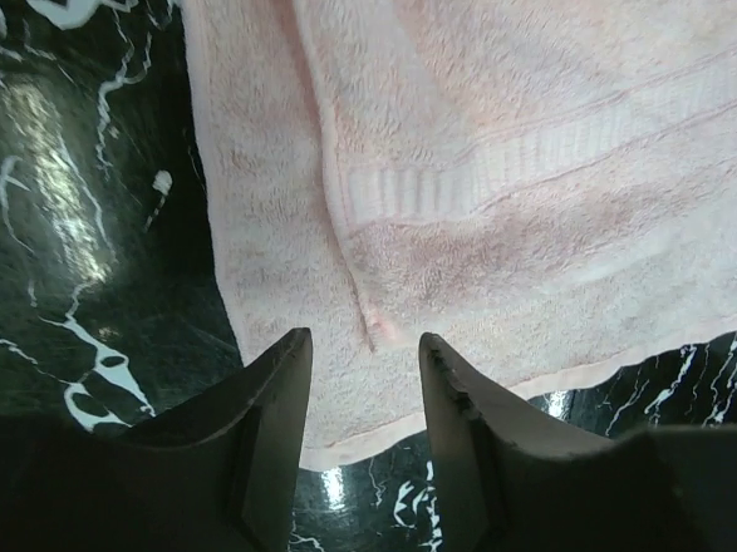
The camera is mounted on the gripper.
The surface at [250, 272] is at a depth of 0.170 meters.
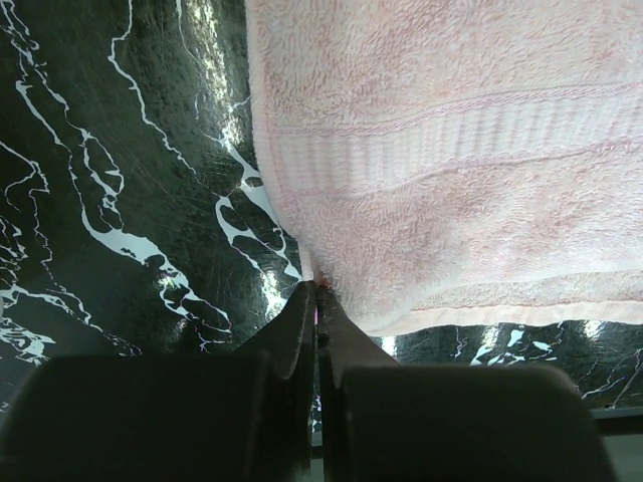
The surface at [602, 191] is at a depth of 0.149 meters.
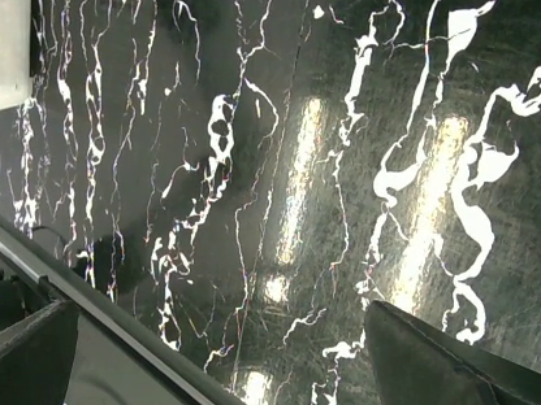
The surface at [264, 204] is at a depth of 0.323 meters.
